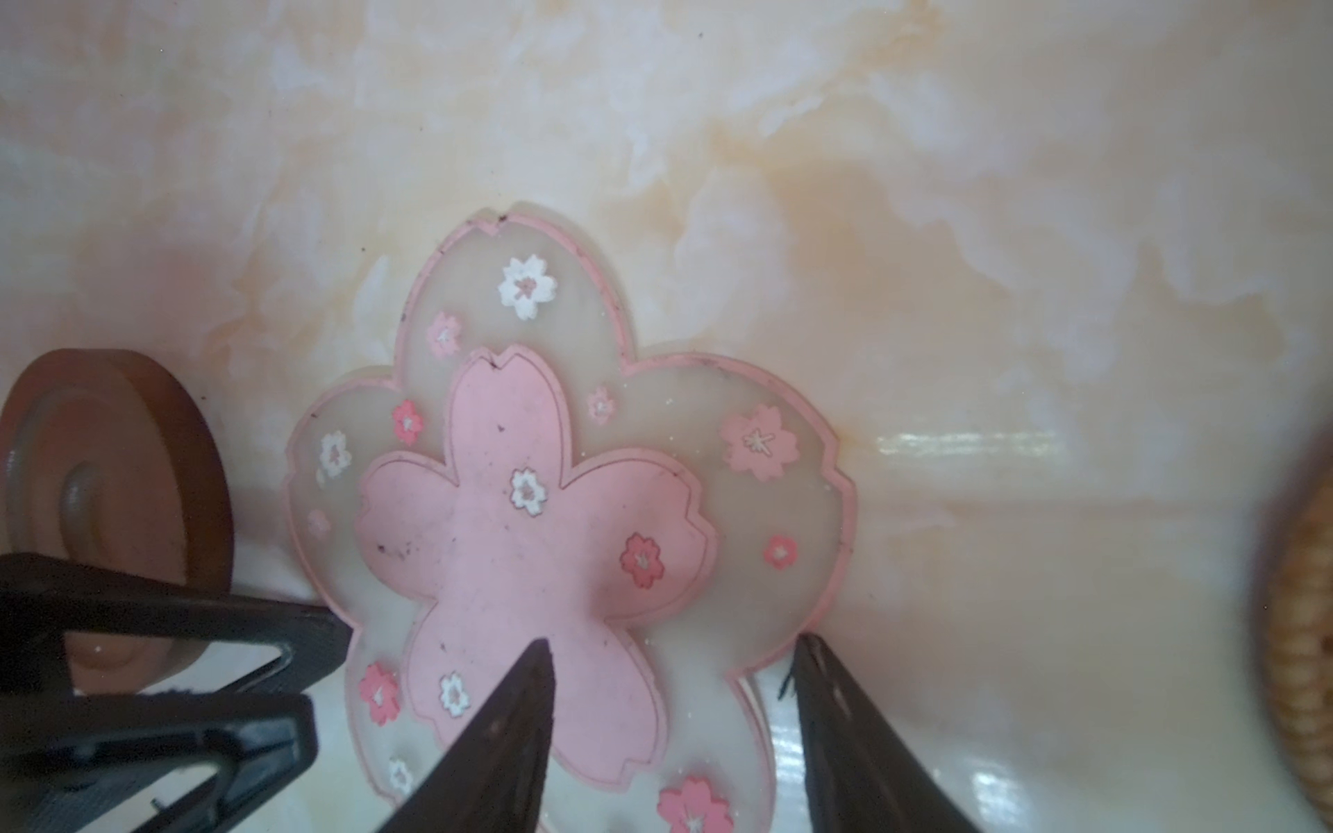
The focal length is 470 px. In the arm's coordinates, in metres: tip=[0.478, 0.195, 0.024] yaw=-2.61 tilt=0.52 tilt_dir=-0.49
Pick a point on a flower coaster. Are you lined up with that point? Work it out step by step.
Flower coaster: pixel (530, 487)
Going straight down, the gripper lands at: (683, 647)
Error right in the picture ~ -0.039 m
Error up in the picture ~ 0.031 m
Picture right, in the arm's axes = (cos(yaw), sin(yaw)) = (cos(-2.61), sin(-2.61)) = (-0.862, -0.507)
Picture up, in the arm's axes = (-sin(yaw), cos(yaw)) = (0.507, -0.862)
Move = error right * picture right + error up * picture up = -0.039 * (-0.862, -0.507) + 0.031 * (0.507, -0.862) = (0.049, -0.007) m
Target = tip + move = (0.478, 0.195) + (0.049, -0.007) = (0.527, 0.188) m
Length of the move = sqrt(0.049**2 + (-0.007)**2) = 0.049 m
Lined up (within 0.02 m)? 0.049 >= 0.02, so no
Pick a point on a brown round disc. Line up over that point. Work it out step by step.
Brown round disc: pixel (113, 484)
Going straight down, the gripper lands at: (683, 647)
Error right in the picture ~ -0.176 m
Error up in the picture ~ 0.025 m
Picture right, in the arm's axes = (cos(yaw), sin(yaw)) = (cos(-2.61), sin(-2.61)) = (-0.862, -0.507)
Picture up, in the arm's axes = (-sin(yaw), cos(yaw)) = (0.507, -0.862)
Move = error right * picture right + error up * picture up = -0.176 * (-0.862, -0.507) + 0.025 * (0.507, -0.862) = (0.164, 0.068) m
Target = tip + move = (0.478, 0.195) + (0.164, 0.068) = (0.642, 0.263) m
Length of the move = sqrt(0.164**2 + 0.068**2) = 0.178 m
Lined up already (within 0.02 m)? 0.178 >= 0.02, so no
